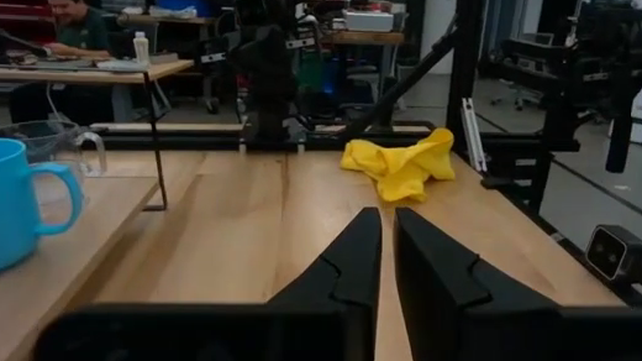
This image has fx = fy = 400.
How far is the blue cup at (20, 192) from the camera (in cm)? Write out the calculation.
Actual span ≈ 9.6 cm
Edge pixels: (20, 144), (20, 260)
Span in the image = 260 - 144 = 116 px
Distance from the camera = focal length * actual span / span in the image = 400 * 9.6 / 116 = 33.1 cm
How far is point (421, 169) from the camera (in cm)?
62.7
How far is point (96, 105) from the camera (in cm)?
260.7
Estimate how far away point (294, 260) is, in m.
0.430
